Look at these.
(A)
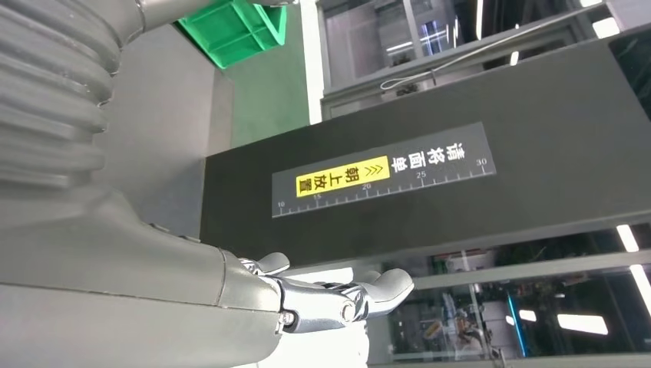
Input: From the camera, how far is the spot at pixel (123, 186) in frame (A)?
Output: It's roughly 29.1 cm from the lens.
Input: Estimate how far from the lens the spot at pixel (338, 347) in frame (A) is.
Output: Close to 50.5 cm.
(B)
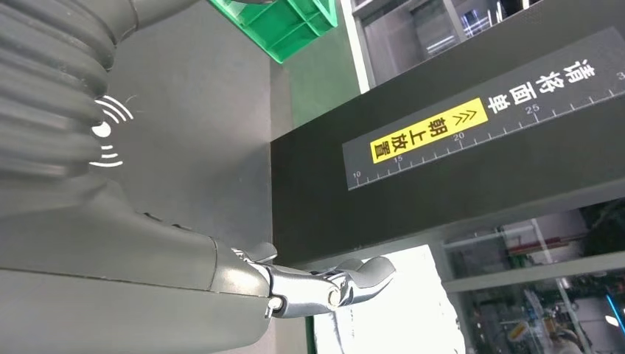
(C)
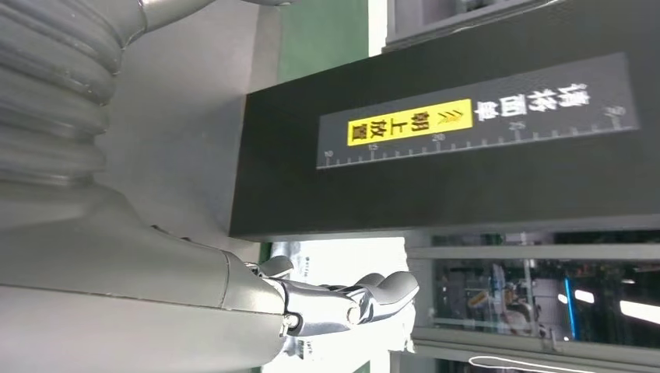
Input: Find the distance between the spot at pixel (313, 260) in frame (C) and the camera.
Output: About 35.4 cm from the camera.
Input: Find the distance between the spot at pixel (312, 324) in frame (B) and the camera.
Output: The spot at pixel (312, 324) in frame (B) sits about 35.2 cm away.
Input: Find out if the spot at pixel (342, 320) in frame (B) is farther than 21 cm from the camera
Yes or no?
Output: Yes
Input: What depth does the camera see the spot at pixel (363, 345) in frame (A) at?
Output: It's about 56.0 cm away.
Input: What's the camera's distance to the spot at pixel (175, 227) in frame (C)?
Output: I'd say 26.8 cm.
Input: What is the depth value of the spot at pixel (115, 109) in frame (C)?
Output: It's 23.3 cm away.
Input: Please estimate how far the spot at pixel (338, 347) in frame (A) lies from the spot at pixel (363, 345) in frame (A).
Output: I'd say 7.5 cm.
